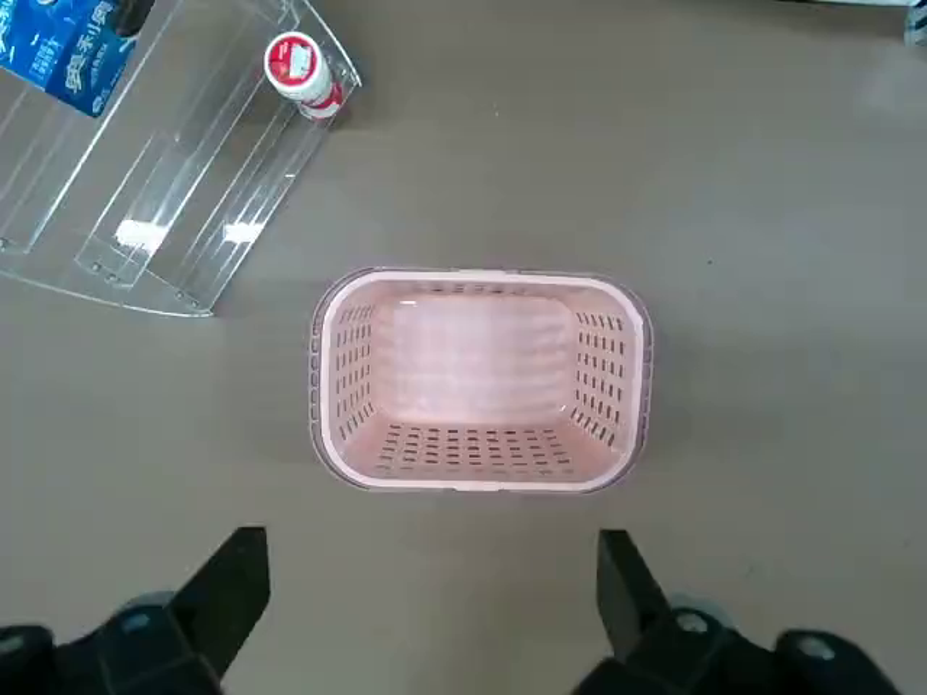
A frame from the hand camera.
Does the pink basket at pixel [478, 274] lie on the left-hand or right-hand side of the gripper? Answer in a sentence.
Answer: From the hand's current position, the pink basket is to the right.
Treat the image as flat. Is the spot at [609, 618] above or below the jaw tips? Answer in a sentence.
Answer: The spot at [609, 618] appears below the jaw tips in the image.
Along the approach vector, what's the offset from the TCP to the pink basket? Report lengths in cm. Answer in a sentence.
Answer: The pink basket lies ahead of the gripper tips, along the gripper axis, by 34.8 cm.
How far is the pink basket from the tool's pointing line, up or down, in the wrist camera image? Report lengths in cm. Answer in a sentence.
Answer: In the tool frame, the up-or-down offset from the tool line to the pink basket is 7.8 cm up.
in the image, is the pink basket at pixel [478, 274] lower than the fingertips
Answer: No.
